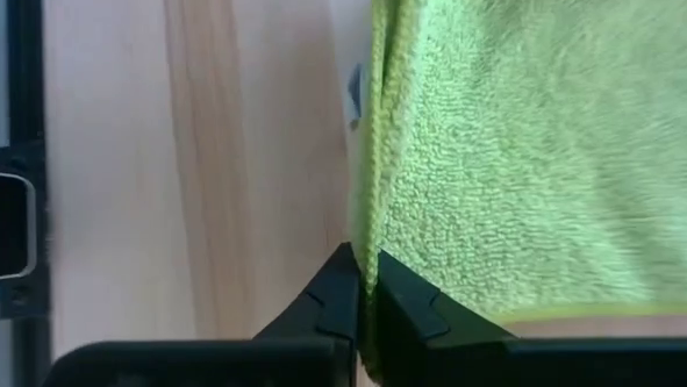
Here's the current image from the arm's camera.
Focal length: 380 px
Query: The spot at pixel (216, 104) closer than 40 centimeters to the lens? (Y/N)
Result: Y.
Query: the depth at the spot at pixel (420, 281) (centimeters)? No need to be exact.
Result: About 8 centimeters.
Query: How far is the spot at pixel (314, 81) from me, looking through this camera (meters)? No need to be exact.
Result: About 0.16 meters.
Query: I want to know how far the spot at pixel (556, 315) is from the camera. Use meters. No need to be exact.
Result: About 0.14 meters.
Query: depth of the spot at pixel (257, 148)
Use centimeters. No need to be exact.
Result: About 16 centimeters.
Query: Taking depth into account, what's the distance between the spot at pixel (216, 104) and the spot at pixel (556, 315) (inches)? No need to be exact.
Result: About 6 inches.
